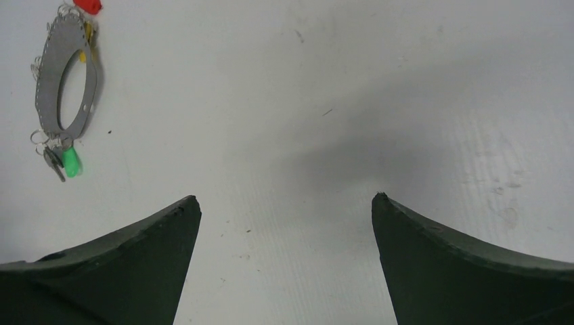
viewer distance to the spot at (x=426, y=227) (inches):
3.8
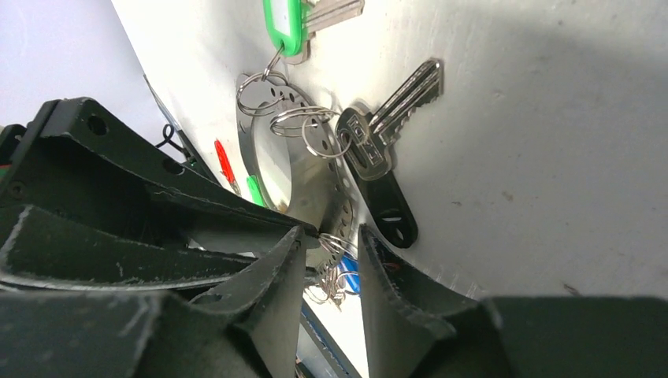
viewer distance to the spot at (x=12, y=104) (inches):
23.2
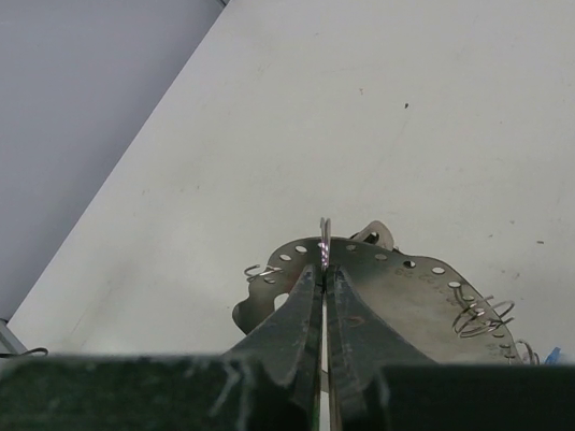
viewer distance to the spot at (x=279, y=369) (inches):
2.7
